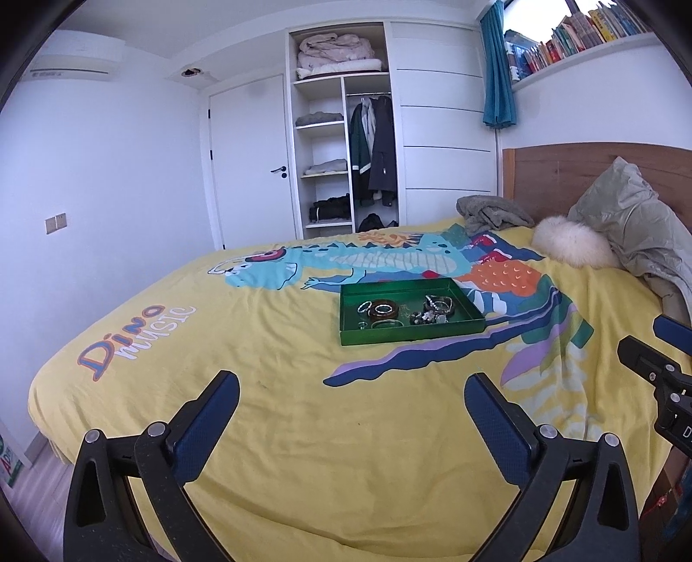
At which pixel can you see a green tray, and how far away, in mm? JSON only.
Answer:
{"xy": [346, 337], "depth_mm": 501}

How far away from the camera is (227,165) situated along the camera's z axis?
7.188 feet

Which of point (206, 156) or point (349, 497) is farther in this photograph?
point (206, 156)

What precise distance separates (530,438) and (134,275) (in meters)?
2.189

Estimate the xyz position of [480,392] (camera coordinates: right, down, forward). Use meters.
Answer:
(0.052, 0.039, 0.094)

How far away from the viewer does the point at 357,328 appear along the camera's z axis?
22.06 inches

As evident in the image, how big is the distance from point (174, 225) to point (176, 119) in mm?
1039

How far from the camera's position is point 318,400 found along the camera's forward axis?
15.33 inches

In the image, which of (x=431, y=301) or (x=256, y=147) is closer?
(x=431, y=301)

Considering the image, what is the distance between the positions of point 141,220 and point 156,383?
182.8 cm

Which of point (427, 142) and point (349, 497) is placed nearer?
point (349, 497)

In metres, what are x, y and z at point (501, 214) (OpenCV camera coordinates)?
(0.599, -0.323, 0.920)

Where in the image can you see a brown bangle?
(386, 308)

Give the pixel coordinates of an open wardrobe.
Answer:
[342,156]

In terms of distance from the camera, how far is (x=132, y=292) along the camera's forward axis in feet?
4.759

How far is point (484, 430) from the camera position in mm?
86

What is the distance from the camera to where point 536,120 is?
94.5 centimetres

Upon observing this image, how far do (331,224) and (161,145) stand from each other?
1.691m

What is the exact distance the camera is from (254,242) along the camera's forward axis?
251.3 cm

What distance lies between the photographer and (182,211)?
78.56 inches
